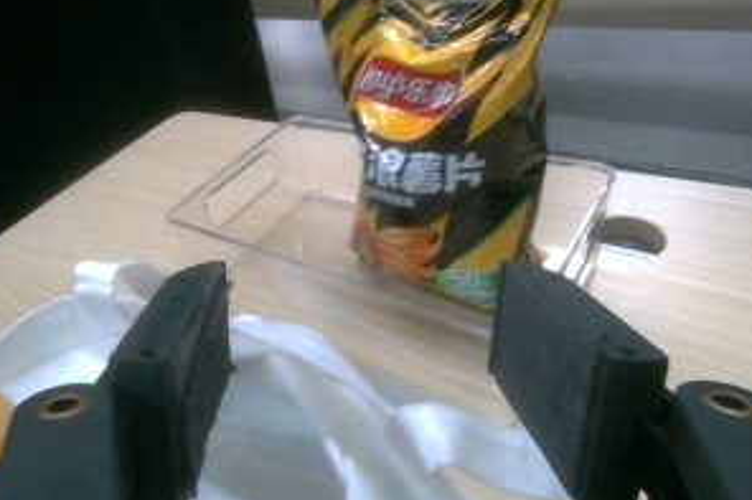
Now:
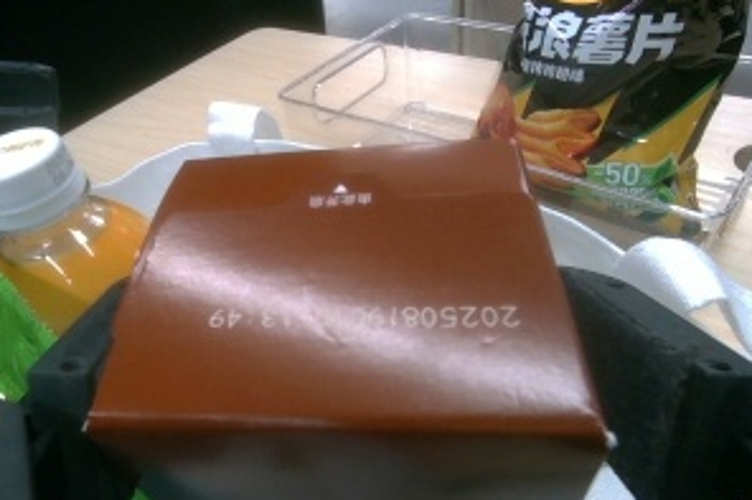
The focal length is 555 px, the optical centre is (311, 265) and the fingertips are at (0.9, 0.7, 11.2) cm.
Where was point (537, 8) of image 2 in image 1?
[368, 145]
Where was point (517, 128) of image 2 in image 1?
[375, 239]
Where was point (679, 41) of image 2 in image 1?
[485, 173]
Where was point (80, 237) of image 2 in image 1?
out of view
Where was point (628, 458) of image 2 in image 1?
out of view
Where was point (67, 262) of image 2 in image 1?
out of view
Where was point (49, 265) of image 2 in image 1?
out of view
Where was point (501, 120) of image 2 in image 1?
[365, 229]
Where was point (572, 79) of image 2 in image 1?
[405, 205]
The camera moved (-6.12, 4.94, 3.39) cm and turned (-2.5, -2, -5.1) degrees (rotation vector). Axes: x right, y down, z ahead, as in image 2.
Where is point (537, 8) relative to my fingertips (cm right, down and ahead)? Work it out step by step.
Same point in image 1: (368, 145)
Lens distortion: small
Without the rotation = (368, 145) rotated by (2.5, 2, 5.1) degrees = (400, 125)
Shift in x = 400 − 537 = -137 px
Pixels from centre = 400 − 311 = 89 px
Depth = (focal length × move right − pixels from centre × move ahead) / shift = (555 × (-6.12) − 89 × 3.39) / (-137) = (-3396.6 − 301.71) / (-137) = -3698.31 / (-137) = 27.0 cm
Right of the camera = (x − centre x) × depth / focal length = (537 − 311) × 27.0 / 555 = 11.0 cm
Down from the camera = (y − centre y) × depth / focal length = (8 − 265) × 27.0 / 555 = -12.5 cm
From the fingertips = (right, down, depth) − fingertips = (11.0, -12.5, 27.0) − (0.9, 0.7, 11.2) = (10.1, -13.2, 15.8) cm
Between the fingers? no
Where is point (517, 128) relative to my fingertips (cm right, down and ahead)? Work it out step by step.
Same point in image 1: (375, 239)
Lens distortion: small
Without the rotation = (375, 239) rotated by (2.5, 2, 5.1) degrees = (398, 221)
Shift in x = 398 − 517 = -119 px
Pixels from centre = 398 − 311 = 87 px
Depth = (focal length × move right − pixels from centre × move ahead) / shift = (555 × (-6.12) − 87 × 3.39) / (-119) = (-3396.6 − 294.93) / (-119) = -3691.53 / (-119) = 31.0 cm
Right of the camera = (x − centre x) × depth / focal length = (517 − 311) × 31.0 / 555 = 11.5 cm
Down from the camera = (y − centre y) × depth / focal length = (128 − 265) × 31.0 / 555 = -7.7 cm
From the fingertips = (right, down, depth) − fingertips = (11.5, -7.7, 31.0) − (0.9, 0.7, 11.2) = (10.6, -8.4, 19.8) cm
Between the fingers? no
